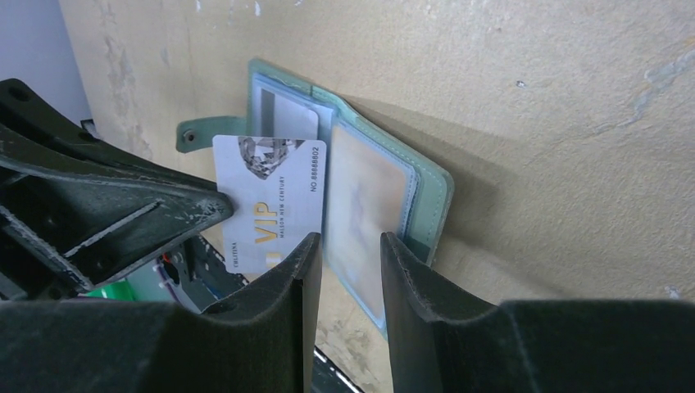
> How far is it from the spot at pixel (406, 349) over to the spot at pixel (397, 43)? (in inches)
4.6in
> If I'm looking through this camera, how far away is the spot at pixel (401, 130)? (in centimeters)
15.7cm
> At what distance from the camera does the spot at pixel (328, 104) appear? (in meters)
0.176m
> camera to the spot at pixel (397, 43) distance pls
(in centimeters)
14.5cm
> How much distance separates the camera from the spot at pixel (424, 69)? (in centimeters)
14.0cm
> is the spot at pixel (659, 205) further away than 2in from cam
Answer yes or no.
yes
